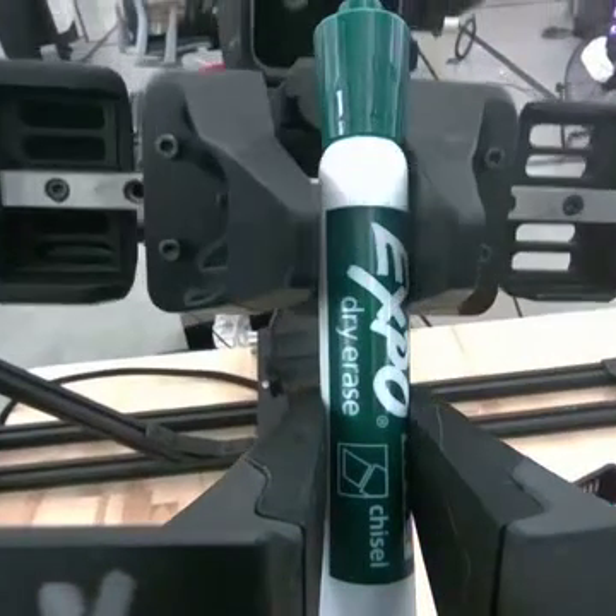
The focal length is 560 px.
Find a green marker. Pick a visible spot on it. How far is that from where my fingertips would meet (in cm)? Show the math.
Where the fingertips would meet: at (363, 405), depth ≈ 10.9 cm
Green marker: at (363, 36), depth ≈ 9.4 cm
Ahead = object depth - fingertip depth = 9.4 - 10.9 = -1.5 cm
Right of the fingertips ≈ -0.1 cm
Down from the fingertips ≈ -6.5 cm
Total distance = sqrt(ahead^2 + right^2 + down^2) = sqrt((-1.5)^2 + (-0.1)^2 + (-6.5)^2) = 6.7 cm
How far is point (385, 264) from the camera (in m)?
0.09
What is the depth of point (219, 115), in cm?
12.6
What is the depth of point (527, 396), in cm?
59.8
